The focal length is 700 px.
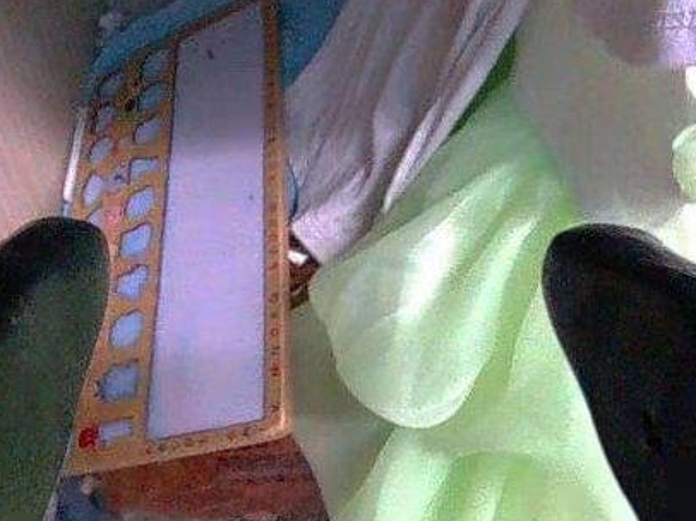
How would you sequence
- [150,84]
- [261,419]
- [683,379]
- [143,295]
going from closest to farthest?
[683,379]
[261,419]
[143,295]
[150,84]

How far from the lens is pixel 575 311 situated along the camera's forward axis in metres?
0.097

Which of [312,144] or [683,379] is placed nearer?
[683,379]

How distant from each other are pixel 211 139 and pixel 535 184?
273 mm

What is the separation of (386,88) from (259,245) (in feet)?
0.432

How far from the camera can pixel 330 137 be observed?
18.46 inches

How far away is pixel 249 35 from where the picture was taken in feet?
1.781

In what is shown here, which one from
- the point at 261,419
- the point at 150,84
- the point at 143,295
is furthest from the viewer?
the point at 150,84

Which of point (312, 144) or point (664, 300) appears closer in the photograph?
point (664, 300)

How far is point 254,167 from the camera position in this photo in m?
0.488

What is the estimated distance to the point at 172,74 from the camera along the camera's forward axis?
0.549m

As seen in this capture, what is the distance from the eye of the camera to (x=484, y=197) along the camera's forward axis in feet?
1.068

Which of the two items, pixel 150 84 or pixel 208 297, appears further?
pixel 150 84

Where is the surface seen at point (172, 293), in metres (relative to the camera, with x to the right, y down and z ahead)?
(-0.119, 0.022, 0.467)

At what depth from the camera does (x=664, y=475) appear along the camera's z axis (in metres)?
0.078

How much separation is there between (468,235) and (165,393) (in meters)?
0.227

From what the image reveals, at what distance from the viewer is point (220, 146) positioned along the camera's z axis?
0.503 m

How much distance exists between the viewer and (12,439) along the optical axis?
6.8cm

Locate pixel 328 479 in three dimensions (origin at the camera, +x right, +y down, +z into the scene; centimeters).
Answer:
(-1.2, 12.5, 41.1)

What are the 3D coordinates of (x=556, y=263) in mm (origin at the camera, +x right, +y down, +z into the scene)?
(29, 0, 102)

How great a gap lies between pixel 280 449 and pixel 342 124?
21.1cm

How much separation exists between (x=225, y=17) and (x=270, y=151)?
149mm

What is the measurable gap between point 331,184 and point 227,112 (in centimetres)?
11.6
